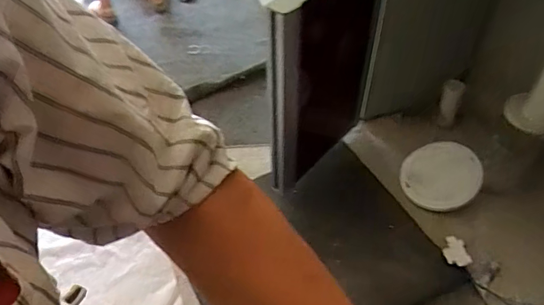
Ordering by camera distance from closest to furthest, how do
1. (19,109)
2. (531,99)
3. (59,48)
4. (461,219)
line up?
1. (19,109)
2. (59,48)
3. (531,99)
4. (461,219)

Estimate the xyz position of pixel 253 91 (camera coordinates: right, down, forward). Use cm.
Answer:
(-8.0, -26.5, 184.7)

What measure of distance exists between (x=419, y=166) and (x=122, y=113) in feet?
4.969

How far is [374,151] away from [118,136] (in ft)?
4.834

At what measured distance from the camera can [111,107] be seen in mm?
211

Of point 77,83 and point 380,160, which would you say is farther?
point 380,160

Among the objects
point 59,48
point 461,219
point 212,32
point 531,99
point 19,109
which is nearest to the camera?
point 19,109

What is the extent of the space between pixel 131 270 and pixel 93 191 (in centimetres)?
127.6

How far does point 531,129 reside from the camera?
140.0 cm

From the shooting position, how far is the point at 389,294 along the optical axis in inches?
54.40

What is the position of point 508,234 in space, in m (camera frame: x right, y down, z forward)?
(0.799, 0.277, 1.439)

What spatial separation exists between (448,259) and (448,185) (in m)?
0.309

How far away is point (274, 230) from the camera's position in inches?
11.08

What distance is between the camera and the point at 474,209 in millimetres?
1512

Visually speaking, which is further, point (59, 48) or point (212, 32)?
point (212, 32)

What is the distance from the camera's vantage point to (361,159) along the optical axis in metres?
1.583

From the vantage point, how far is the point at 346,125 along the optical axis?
219.3cm

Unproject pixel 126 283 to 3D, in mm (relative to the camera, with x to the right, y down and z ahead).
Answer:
(-466, 423, 1372)

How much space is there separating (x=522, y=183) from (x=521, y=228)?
6.76 inches

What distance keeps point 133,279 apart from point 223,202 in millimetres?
1244

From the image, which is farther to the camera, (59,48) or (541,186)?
(541,186)

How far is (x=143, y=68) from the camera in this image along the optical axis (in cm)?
25.8

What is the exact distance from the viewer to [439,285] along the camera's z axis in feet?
4.455
